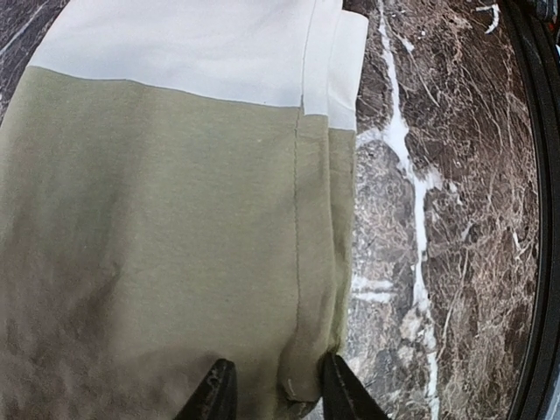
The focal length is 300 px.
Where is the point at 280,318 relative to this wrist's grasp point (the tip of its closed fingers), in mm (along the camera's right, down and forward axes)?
(0, -15, 12)

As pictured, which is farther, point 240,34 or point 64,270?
point 240,34

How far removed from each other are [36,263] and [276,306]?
0.320 ft

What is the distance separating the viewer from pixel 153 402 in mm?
95

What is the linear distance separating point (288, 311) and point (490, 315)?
110 millimetres

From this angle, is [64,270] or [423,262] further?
[423,262]

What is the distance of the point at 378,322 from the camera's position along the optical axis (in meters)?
0.113

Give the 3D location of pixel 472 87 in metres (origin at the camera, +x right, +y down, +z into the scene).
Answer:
(0.114, -0.070, 0.135)

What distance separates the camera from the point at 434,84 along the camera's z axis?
131mm

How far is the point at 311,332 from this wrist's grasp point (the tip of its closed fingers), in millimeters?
18

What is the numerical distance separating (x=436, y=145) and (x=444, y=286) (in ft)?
0.216

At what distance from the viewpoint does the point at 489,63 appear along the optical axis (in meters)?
0.141

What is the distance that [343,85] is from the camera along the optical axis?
0.394ft

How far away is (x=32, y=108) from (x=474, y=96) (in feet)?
0.737

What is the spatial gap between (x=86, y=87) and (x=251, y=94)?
0.074 metres

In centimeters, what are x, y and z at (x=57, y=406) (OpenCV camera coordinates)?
(-9.6, 8.7, 8.9)

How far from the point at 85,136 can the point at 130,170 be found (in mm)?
27

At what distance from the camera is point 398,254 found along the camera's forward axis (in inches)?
4.61

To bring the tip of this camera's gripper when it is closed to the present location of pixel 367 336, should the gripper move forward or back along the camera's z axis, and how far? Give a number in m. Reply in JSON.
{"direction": "forward", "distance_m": 0.019}

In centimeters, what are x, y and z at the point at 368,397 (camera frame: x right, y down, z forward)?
(2.4, 4.7, 6.3)

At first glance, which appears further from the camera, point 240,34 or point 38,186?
point 240,34

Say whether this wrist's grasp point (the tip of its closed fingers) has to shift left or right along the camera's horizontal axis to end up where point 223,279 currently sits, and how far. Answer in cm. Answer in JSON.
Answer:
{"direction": "left", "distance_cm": 2.0}

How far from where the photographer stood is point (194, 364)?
0.323 feet

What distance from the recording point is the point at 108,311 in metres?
0.096

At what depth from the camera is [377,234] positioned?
0.383ft
